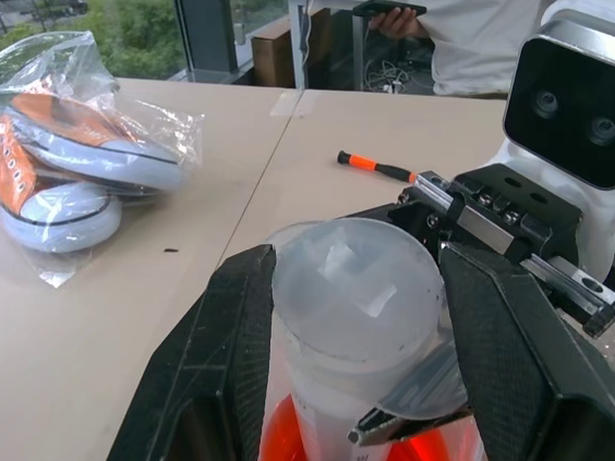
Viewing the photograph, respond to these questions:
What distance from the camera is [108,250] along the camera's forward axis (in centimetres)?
37.8

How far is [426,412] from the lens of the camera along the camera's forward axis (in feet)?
0.35

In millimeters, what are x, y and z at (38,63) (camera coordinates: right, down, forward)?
(-275, -172, 449)

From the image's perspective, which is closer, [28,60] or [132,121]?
[132,121]

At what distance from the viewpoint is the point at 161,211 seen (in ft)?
1.37

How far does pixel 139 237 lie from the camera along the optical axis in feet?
1.28

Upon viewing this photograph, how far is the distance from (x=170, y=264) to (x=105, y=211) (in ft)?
0.24

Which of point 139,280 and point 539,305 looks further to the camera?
point 139,280

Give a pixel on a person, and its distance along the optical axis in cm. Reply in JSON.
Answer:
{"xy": [483, 25], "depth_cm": 91.1}

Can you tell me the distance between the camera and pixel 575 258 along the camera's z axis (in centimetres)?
13.6

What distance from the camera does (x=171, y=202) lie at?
43.0 cm

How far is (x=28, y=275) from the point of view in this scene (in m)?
0.36

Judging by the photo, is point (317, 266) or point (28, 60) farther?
point (28, 60)

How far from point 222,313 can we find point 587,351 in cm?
5.7

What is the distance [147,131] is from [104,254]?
0.373ft

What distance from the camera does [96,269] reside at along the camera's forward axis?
1.180 feet

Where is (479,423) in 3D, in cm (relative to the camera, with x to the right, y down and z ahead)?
(3.4, 3.9, 8.5)

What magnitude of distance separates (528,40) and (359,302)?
87 millimetres
